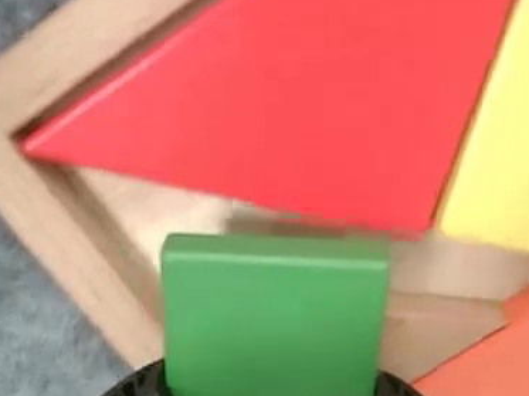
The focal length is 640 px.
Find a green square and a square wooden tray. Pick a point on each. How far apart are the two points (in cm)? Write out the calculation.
Green square: pixel (273, 330), depth ≈ 10.9 cm
Square wooden tray: pixel (95, 226), depth ≈ 11.5 cm
Offset across the image ≈ 3.7 cm
Depth offset = 11.5 - 10.9 = 0.6 cm
Distance = √(offset across the image² + depth offset²) = √(3.7² + 0.6²) = 3.7 cm
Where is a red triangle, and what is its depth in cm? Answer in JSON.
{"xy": [316, 94], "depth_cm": 9.8}
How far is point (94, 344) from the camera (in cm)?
13.1
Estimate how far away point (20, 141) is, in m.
0.106
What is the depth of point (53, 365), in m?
0.133
